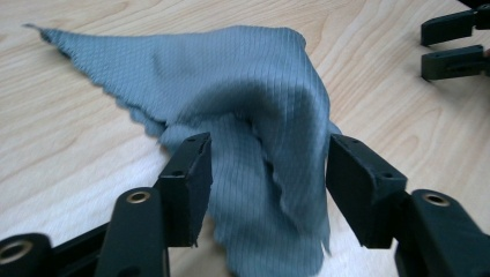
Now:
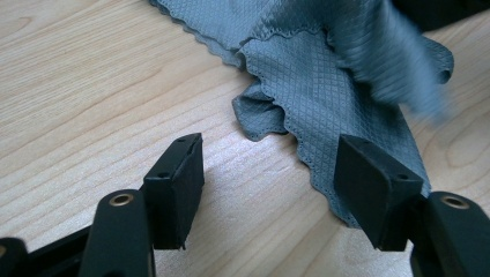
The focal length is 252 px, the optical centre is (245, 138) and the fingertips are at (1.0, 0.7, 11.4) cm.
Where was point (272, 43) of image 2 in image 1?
[200, 128]
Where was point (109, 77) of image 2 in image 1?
[10, 151]
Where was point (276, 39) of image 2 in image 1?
[205, 123]
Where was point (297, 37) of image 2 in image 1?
[225, 117]
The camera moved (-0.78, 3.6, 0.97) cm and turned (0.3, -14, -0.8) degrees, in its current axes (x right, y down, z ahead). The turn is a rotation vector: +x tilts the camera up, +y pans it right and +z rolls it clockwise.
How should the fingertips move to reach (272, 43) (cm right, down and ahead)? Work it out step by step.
Same point in image 1: (200, 128)
Lens distortion: small
Without the rotation = (200, 128) rotated by (-0.3, 14, 0.8) degrees = (262, 129)
Disparity in y = 129 - 43 = 86 px
Pixels from centre = 129 - 138 = -9 px
Depth = (focal length * move down - pixels from centre * move ahead) / disparity = (252 * 3.6 - (-9) * 0.97) / 86 = (907.2 - (-8.73)) / 86 = 915.93 / 86 = 10.7 cm
Right of the camera = (x - centre x) * depth / focal length = (272 - 245) * 10.7 / 252 = 1.1 cm
Down from the camera = (y - centre y) * depth / focal length = (43 - 138) * 10.7 / 252 = -4.0 cm
From the fingertips = (right, down, depth) - fingertips = (1.1, -4.0, 10.7) - (1.0, 0.7, 11.4) = (0.1, -4.7, -0.7) cm
Between the fingers? no
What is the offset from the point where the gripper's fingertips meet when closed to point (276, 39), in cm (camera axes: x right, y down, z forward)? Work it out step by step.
Same point in image 1: (205, 123)
Lens distortion: small
Without the rotation = (205, 123) rotated by (-0.3, 14, 0.8) degrees = (267, 124)
Disparity in y = 124 - 39 = 85 px
Pixels from centre = 124 - 138 = -14 px
Depth = (focal length * move down - pixels from centre * move ahead) / disparity = (252 * 3.6 - (-14) * 0.97) / 85 = (907.2 - (-13.58)) / 85 = 920.78 / 85 = 10.8 cm
Right of the camera = (x - centre x) * depth / focal length = (276 - 245) * 10.8 / 252 = 1.3 cm
Down from the camera = (y - centre y) * depth / focal length = (39 - 138) * 10.8 / 252 = -4.2 cm
From the fingertips = (right, down, depth) - fingertips = (1.3, -4.2, 10.8) - (1.0, 0.7, 11.4) = (0.3, -4.9, -0.6) cm
Between the fingers? no
